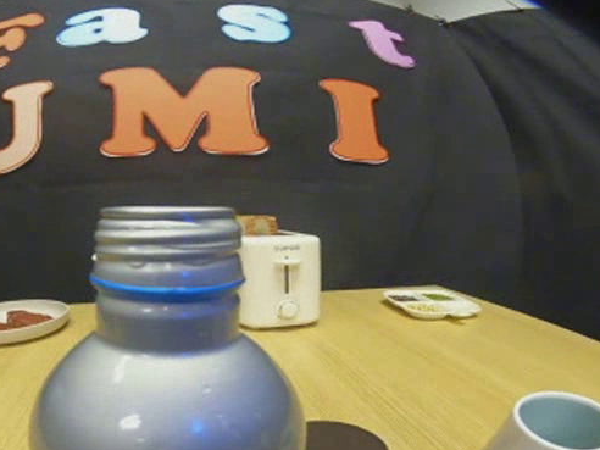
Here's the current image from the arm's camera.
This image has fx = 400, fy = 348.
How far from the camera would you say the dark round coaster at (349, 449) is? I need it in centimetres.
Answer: about 22.1 cm
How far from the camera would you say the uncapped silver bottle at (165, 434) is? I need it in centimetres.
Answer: about 6.3 cm
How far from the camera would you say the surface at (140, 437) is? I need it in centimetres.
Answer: about 6.1 cm
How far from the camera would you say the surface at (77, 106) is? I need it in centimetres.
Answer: about 64.0 cm
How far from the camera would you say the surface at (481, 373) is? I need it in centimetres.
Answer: about 36.4 cm
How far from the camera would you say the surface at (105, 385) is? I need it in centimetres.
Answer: about 6.7 cm
